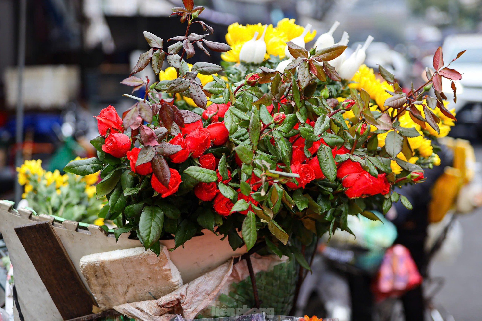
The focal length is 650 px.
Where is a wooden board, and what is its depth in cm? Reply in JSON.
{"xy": [56, 269], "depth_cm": 111.2}
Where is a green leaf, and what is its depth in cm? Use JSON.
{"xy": [151, 225], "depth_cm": 100.7}
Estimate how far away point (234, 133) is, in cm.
102.5
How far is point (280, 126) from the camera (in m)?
1.038
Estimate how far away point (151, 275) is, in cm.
109.1
